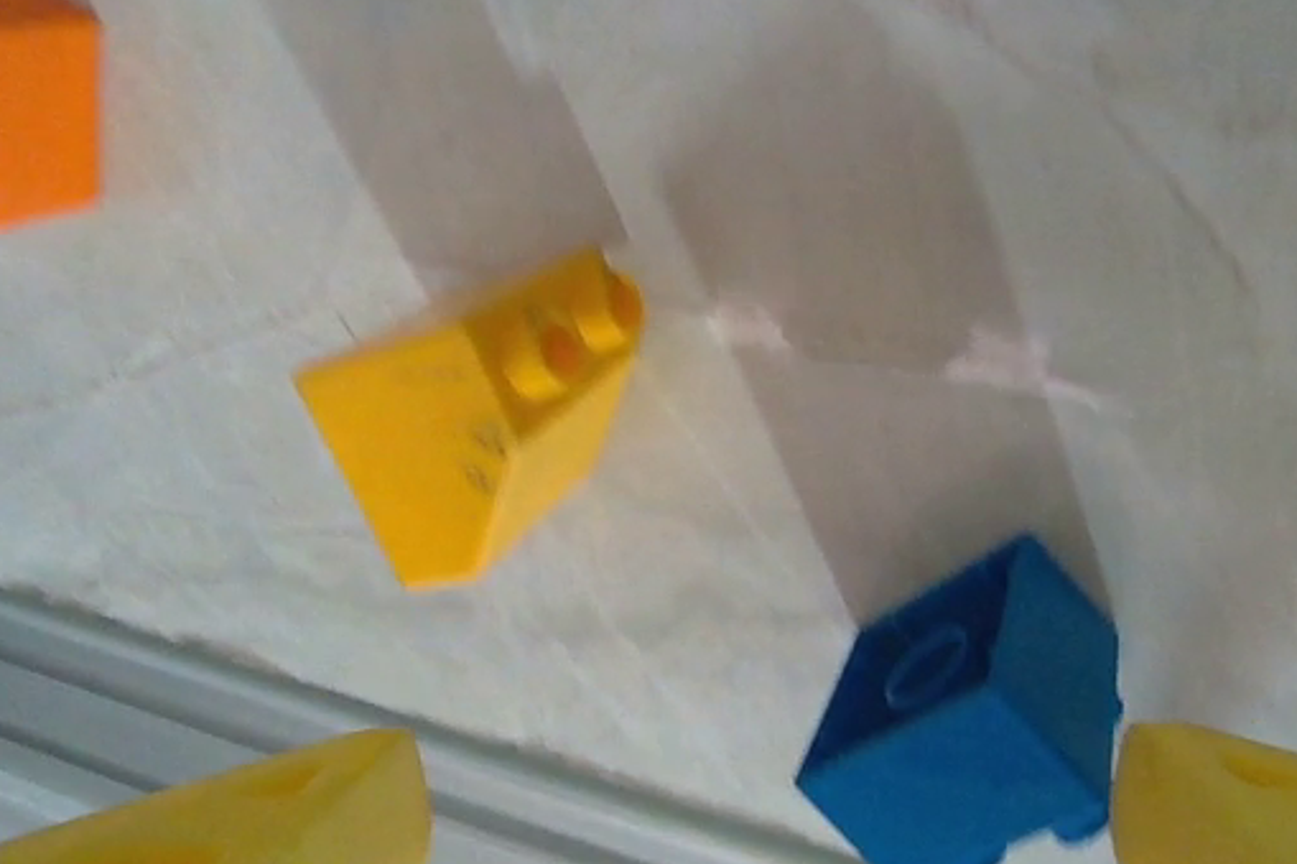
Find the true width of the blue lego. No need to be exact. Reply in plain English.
0.04 metres wide.

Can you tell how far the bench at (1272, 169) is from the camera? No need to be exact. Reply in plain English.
It's 0.10 metres away.

